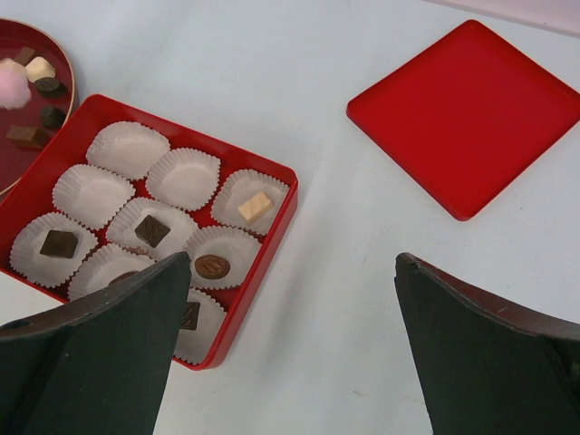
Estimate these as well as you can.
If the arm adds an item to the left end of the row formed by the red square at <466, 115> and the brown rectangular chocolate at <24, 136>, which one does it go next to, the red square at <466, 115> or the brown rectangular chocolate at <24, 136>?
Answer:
the brown rectangular chocolate
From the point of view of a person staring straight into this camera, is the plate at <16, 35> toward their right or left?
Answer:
right
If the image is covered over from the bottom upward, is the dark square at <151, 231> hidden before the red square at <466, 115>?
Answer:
yes
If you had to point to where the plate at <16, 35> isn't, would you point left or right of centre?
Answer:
right
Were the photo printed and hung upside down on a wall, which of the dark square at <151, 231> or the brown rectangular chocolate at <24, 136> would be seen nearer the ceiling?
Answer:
the dark square
